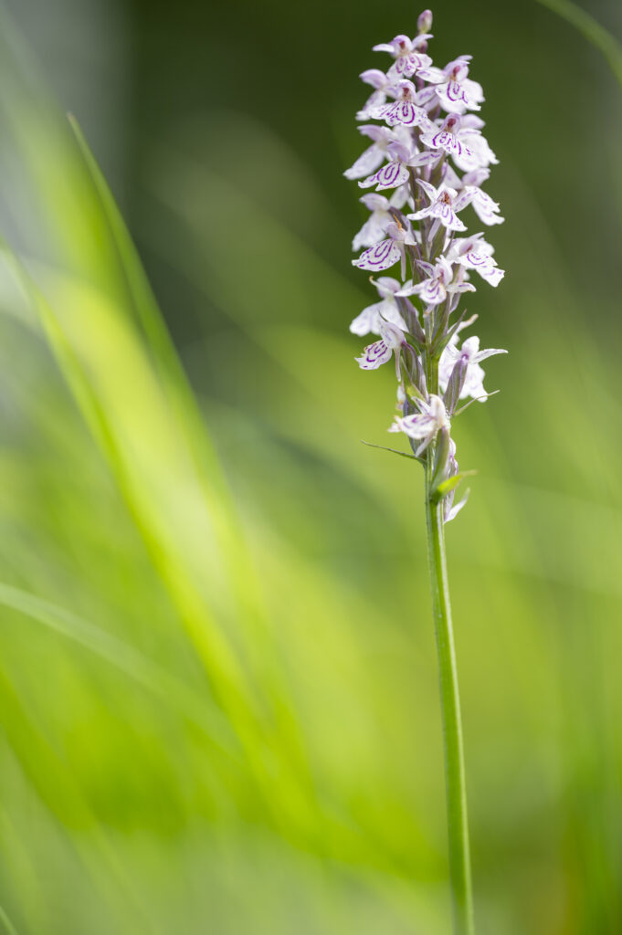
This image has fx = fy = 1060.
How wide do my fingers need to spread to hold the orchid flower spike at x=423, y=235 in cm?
2.4 centimeters
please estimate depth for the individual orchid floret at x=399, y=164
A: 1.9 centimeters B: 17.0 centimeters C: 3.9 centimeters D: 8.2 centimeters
B
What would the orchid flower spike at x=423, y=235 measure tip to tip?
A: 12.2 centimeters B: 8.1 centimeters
B
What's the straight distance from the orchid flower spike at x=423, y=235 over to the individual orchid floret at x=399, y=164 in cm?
1.2 centimeters
